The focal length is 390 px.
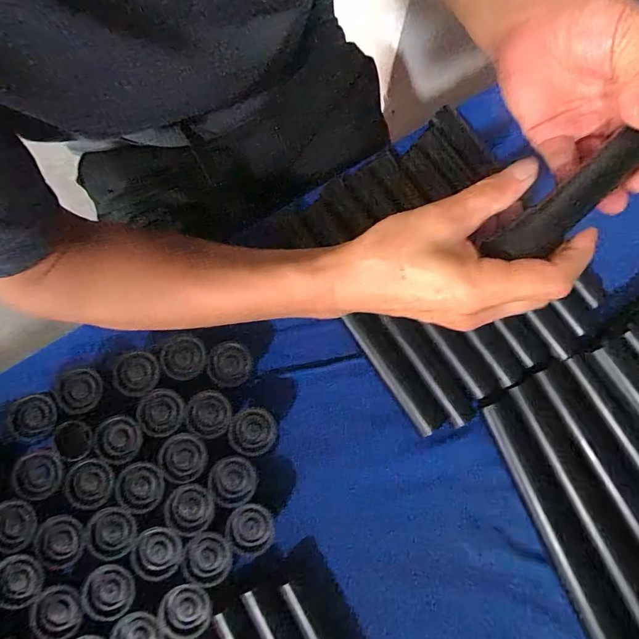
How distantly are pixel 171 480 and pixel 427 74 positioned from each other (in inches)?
33.26

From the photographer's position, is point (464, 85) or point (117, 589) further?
point (464, 85)

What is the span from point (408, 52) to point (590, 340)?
26.41 inches

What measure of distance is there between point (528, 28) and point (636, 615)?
1.383 feet

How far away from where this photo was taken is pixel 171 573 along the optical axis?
0.271 m

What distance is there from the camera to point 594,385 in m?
0.310

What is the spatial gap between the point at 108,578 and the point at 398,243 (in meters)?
0.299

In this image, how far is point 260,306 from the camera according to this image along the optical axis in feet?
0.871

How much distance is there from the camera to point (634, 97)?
21.7 centimetres

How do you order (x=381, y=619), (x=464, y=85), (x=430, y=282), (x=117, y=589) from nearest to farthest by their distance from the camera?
(x=430, y=282), (x=117, y=589), (x=381, y=619), (x=464, y=85)

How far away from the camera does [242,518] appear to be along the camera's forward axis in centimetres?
27.9

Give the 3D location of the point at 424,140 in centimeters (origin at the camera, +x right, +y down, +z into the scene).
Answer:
(9.5, -16.3, 35.0)

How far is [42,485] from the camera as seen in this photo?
27.4 centimetres

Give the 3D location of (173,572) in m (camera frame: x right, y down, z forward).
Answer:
(-0.103, 0.178, 0.272)

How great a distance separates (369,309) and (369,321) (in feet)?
0.203

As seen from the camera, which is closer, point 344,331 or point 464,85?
point 344,331

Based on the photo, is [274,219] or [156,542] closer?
[156,542]

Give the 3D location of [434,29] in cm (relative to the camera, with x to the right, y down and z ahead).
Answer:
(21.0, -53.0, 70.4)

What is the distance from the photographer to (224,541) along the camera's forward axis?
0.904 feet

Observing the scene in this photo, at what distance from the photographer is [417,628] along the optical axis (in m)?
0.302

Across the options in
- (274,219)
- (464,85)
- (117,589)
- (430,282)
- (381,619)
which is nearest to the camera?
(430,282)

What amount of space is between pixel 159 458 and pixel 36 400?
0.325ft

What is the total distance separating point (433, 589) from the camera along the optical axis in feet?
1.024
